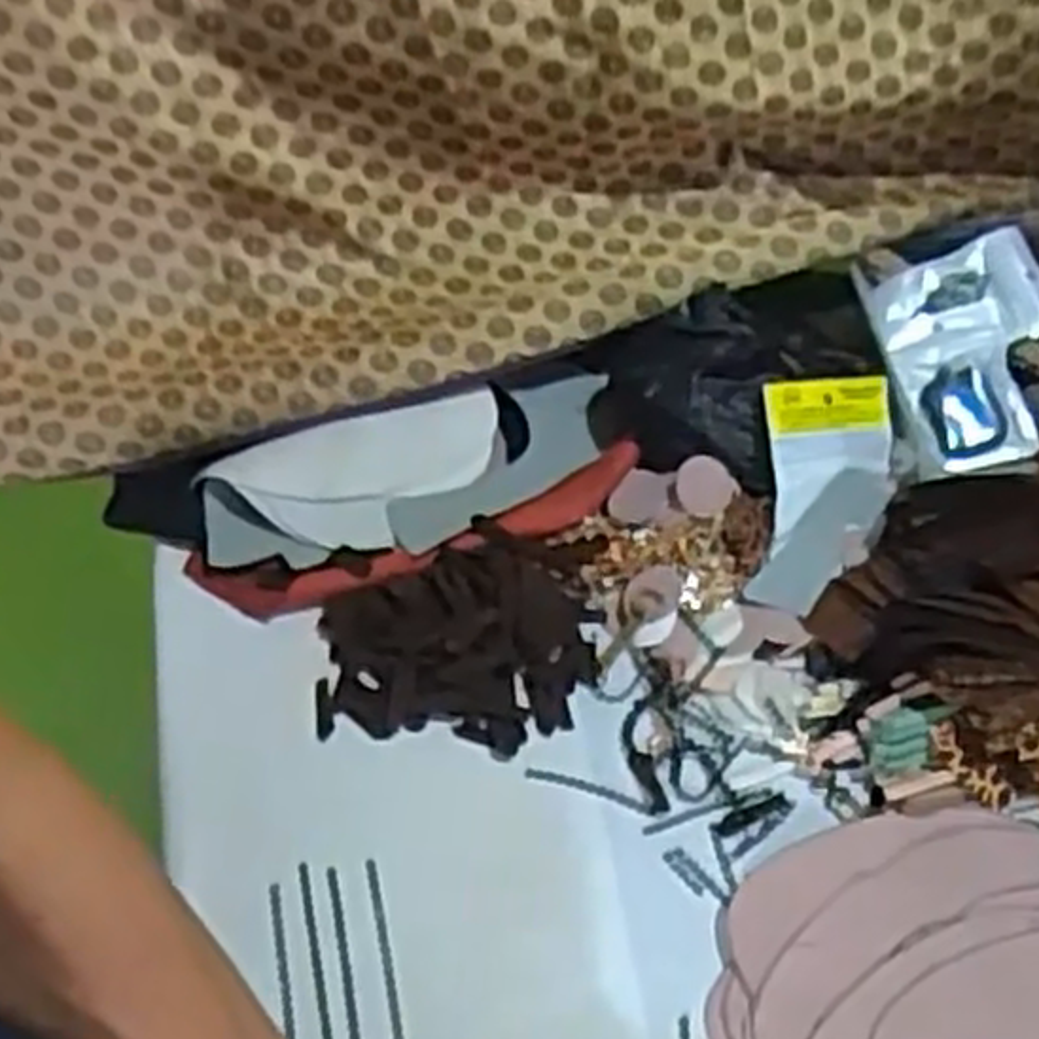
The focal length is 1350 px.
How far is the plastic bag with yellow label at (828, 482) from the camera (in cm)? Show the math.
Endpoints: (823, 379), (801, 617)
Real size ~ 13.5 cm
Apparent size = sqrt((823 - 801)**2 + (617 - 379)**2) = 239 px
Depth = focal length * real size / apparent size = 1350 * 13.5 / 239 = 76.3 cm
